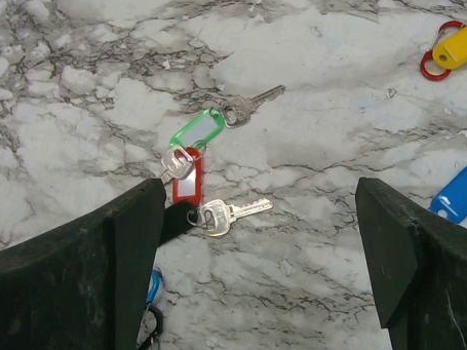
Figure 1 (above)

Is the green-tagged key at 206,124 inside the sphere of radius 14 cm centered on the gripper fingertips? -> nope
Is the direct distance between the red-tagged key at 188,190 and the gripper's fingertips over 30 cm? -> nope
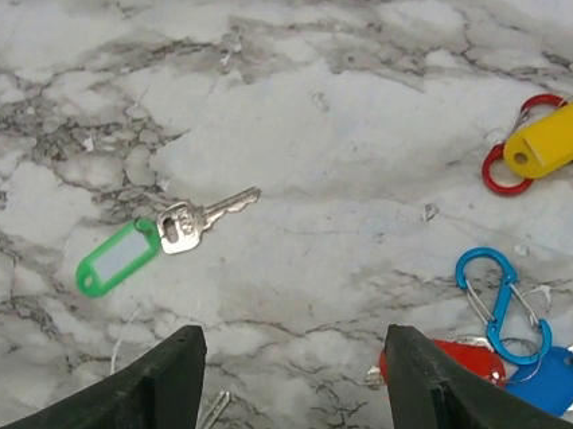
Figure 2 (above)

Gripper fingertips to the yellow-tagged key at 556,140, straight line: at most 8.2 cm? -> nope
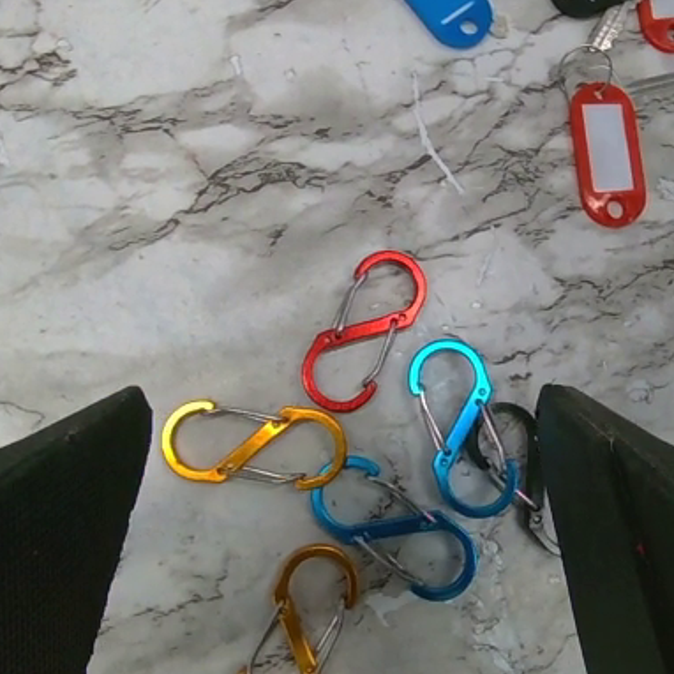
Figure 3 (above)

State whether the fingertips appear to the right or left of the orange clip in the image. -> right
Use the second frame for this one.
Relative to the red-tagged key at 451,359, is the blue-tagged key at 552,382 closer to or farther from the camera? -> farther
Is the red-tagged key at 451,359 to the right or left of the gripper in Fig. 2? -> right
